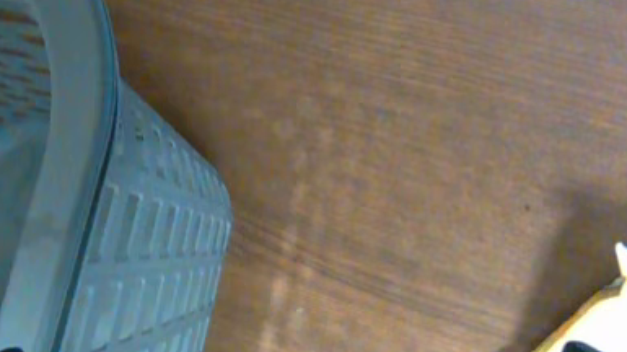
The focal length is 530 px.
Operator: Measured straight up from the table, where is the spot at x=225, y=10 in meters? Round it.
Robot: 0.00m
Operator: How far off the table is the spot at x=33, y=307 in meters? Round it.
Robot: 0.27m
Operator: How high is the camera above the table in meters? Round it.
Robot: 0.40m
